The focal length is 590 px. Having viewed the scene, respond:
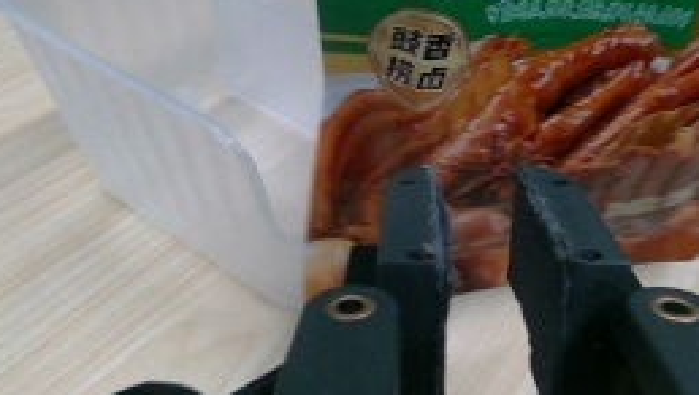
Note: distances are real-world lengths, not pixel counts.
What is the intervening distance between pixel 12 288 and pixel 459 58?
0.607 feet

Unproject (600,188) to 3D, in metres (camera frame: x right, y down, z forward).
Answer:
(0.083, -0.003, 0.187)

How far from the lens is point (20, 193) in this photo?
0.874ft

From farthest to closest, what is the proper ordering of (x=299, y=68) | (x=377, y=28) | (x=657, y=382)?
1. (x=299, y=68)
2. (x=377, y=28)
3. (x=657, y=382)

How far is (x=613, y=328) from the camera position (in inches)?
2.79

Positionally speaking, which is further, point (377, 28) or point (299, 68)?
point (299, 68)

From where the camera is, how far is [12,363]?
0.697 feet

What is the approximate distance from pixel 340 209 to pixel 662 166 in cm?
10.7

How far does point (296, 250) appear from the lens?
0.183 meters

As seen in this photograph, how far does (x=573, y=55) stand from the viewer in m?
0.156

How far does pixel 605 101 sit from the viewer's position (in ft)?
0.546

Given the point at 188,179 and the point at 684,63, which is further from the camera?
the point at 188,179

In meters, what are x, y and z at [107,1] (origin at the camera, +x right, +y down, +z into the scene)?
(-0.091, -0.075, 0.234)

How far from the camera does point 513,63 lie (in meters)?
0.155

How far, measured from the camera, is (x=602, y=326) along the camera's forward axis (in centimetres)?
7.3

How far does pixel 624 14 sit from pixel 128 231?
0.662 ft

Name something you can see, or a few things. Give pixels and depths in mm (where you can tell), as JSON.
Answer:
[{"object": "bag", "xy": [543, 109], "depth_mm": 166}, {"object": "clear plastic container", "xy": [147, 58]}]

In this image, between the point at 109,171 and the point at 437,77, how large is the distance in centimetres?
14.3
